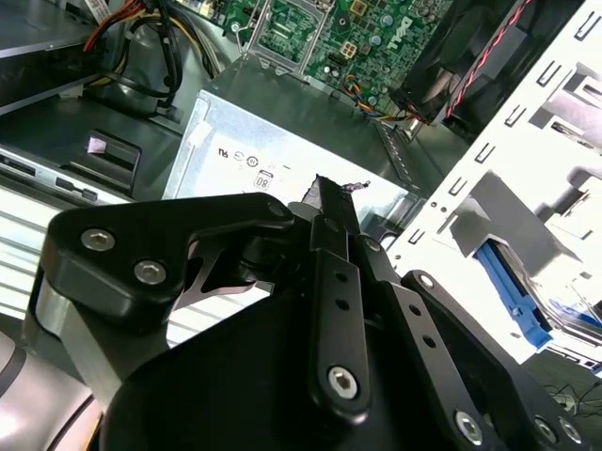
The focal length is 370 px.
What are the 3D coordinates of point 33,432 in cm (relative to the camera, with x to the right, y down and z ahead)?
(-25.7, 20.2, 35.6)

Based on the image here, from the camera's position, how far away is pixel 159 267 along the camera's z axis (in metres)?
0.075

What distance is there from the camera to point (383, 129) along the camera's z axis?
0.327 metres

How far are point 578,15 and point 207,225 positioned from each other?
0.180m

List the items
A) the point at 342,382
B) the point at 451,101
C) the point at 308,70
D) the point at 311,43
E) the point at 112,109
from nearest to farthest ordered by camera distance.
the point at 342,382 → the point at 451,101 → the point at 311,43 → the point at 308,70 → the point at 112,109

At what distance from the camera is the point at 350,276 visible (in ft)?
0.310

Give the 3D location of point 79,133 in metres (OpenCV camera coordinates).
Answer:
(-0.172, -0.070, 0.288)

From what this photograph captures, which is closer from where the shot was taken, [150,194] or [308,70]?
[150,194]

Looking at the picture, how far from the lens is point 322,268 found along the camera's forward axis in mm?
91

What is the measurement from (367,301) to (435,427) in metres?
0.045

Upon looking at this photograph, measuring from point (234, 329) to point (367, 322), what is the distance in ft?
0.116

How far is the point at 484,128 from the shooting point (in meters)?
0.185

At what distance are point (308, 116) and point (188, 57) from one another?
145mm

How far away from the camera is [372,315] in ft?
0.326

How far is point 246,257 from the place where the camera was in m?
0.109

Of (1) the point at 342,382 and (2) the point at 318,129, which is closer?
(1) the point at 342,382

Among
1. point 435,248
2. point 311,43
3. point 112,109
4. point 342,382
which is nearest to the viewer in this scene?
point 342,382

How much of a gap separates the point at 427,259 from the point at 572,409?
210.8 centimetres

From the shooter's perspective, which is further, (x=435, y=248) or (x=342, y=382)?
(x=435, y=248)

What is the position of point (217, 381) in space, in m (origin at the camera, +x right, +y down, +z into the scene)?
(-0.014, 0.027, 0.062)

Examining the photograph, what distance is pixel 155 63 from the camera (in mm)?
327

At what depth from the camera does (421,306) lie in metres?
0.097

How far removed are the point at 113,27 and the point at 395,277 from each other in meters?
0.316
